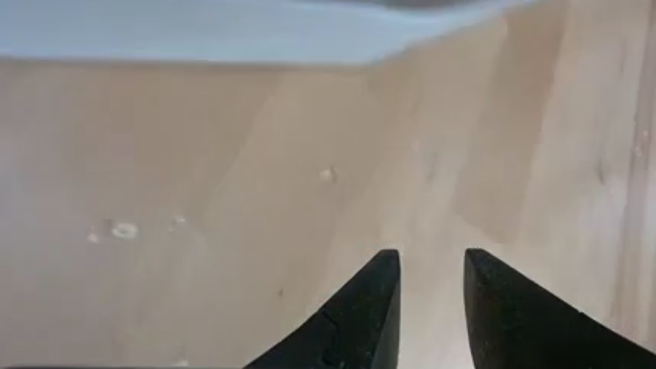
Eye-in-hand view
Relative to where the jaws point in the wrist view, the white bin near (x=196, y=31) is 4.8 centimetres up.
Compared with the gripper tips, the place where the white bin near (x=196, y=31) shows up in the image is higher.
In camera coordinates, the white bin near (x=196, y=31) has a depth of 13.9 centimetres.
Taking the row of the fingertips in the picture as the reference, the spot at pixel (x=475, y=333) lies below it.
